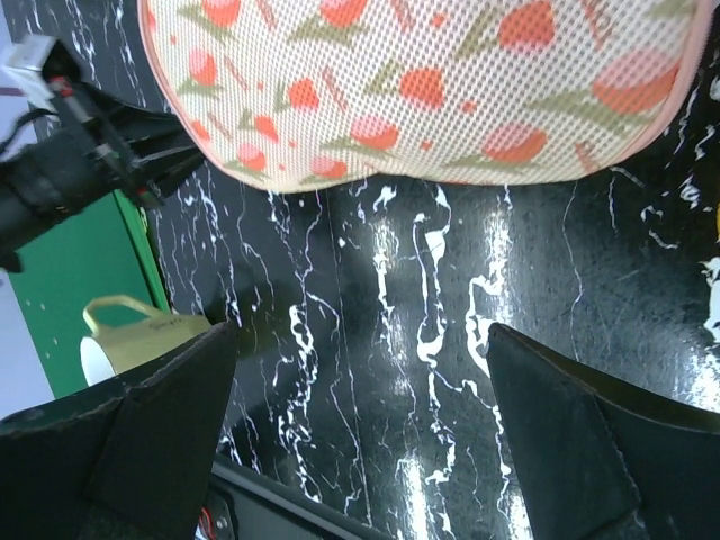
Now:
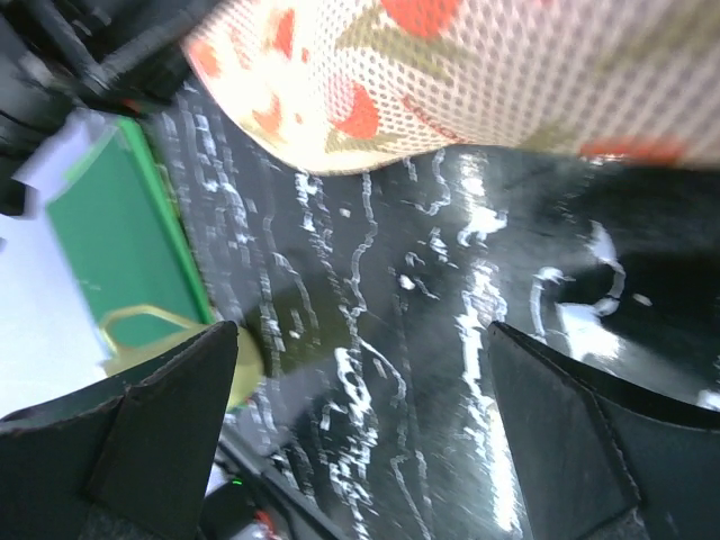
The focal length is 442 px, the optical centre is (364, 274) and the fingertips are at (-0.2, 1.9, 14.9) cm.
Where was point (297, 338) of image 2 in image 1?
[256, 329]
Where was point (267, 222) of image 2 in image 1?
[238, 220]
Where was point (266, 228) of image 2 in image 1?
[236, 226]
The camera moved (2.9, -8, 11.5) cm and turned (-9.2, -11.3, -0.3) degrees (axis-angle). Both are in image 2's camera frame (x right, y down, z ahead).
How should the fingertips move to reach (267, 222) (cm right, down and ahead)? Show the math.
Same point in image 1: (238, 220)
Lens distortion: small
With the camera's turn undone = (238, 220) rotated by (9.2, 11.3, 0.3) degrees = (326, 149)
Disparity in y = 149 − 222 = -73 px
Pixels from centre = 149 − 274 = -125 px
Depth = (focal length × move down − pixels from centre × move ahead) / disparity = (442 × (-8) − (-125) × 11.5) / (-73) = (-3536 − (-1437.5)) / (-73) = -2098.5 / (-73) = 28.7 cm
Right of the camera = (x − centre x) × depth / focal length = (267 − 364) × 28.7 / 442 = -6.3 cm
Down from the camera = (y − centre y) × depth / focal length = (222 − 274) × 28.7 / 442 = -3.4 cm
Offset = (right, down, depth) − fingertips = (-6.3, -3.4, 28.7) − (-0.2, 1.9, 14.9) = (-6.1, -5.3, 13.8) cm
Between the fingers? no
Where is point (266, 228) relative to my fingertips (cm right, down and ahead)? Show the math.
Same point in image 1: (236, 226)
Lens distortion: small
With the camera's turn undone = (236, 226) rotated by (9.2, 11.3, 0.3) degrees = (325, 155)
Disparity in y = 155 − 228 = -73 px
Pixels from centre = 155 − 274 = -119 px
Depth = (focal length × move down − pixels from centre × move ahead) / disparity = (442 × (-8) − (-119) × 11.5) / (-73) = (-3536 − (-1368.5)) / (-73) = -2167.5 / (-73) = 29.7 cm
Right of the camera = (x − centre x) × depth / focal length = (266 − 364) × 29.7 / 442 = -6.6 cm
Down from the camera = (y − centre y) × depth / focal length = (228 − 274) × 29.7 / 442 = -3.1 cm
Offset = (right, down, depth) − fingertips = (-6.6, -3.1, 29.7) − (-0.2, 1.9, 14.9) = (-6.4, -5.0, 14.8) cm
Between the fingers? no
